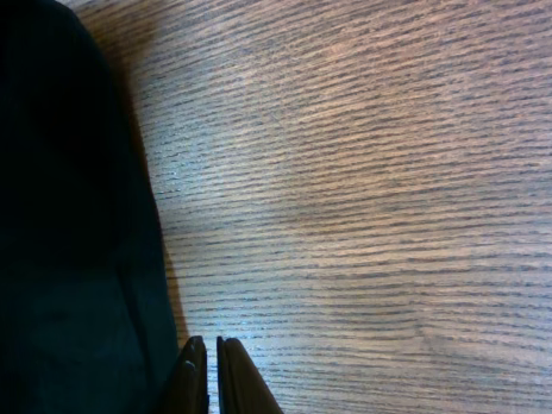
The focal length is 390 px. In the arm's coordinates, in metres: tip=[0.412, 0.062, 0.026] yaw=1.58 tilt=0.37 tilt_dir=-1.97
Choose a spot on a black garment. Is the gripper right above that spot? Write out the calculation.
Black garment: pixel (11, 332)
Where the gripper would land: (258, 288)
Error right in the image ~ -0.109 m
Error up in the image ~ -0.038 m
Image right, in the arm's axes = (cos(yaw), sin(yaw)) = (cos(1.58), sin(1.58)) = (-0.009, 1.000)
Image up, in the arm's axes = (-sin(yaw), cos(yaw)) = (-1.000, -0.009)
Move = error right * image right + error up * image up = -0.109 * (-0.009, 1.000) + (-0.038) * (-1.000, -0.009) = (0.039, -0.109) m
Target = tip + move = (0.412, 0.062) + (0.039, -0.109) = (0.451, -0.047) m
Length of the move = sqrt(0.039**2 + (-0.109)**2) = 0.116 m
Lined up (within 0.02 m)? 0.116 >= 0.02, so no
